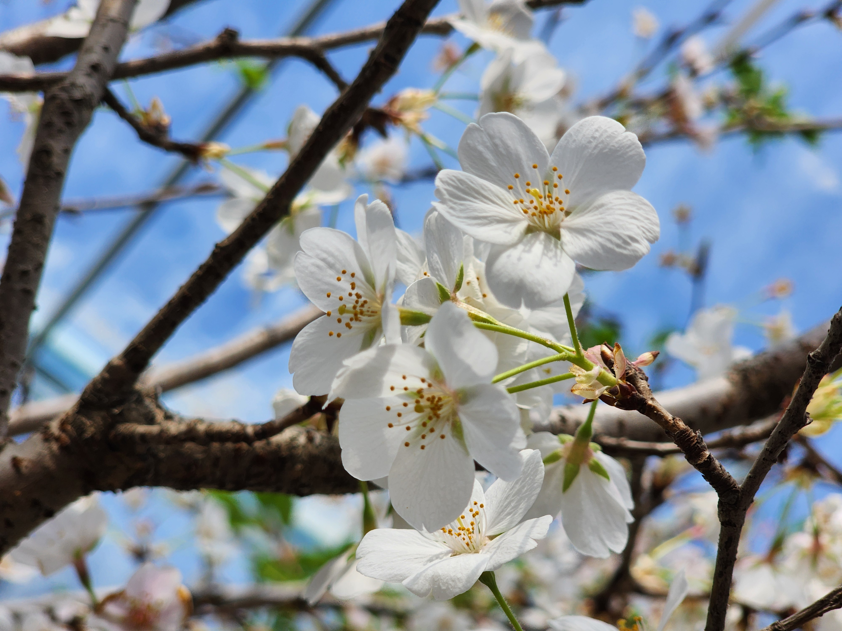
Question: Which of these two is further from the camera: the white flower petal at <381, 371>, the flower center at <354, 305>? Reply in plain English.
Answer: That would be the flower center.

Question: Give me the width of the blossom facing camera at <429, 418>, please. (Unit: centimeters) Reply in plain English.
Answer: About 3.4 cm.

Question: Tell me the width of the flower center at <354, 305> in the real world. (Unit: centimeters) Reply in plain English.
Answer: About 1.1 cm, judging by the image.

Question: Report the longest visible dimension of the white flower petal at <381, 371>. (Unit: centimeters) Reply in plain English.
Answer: 1.5 cm, roughly.

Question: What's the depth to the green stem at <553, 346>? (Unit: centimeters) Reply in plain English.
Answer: I'd estimate 11.9 cm.

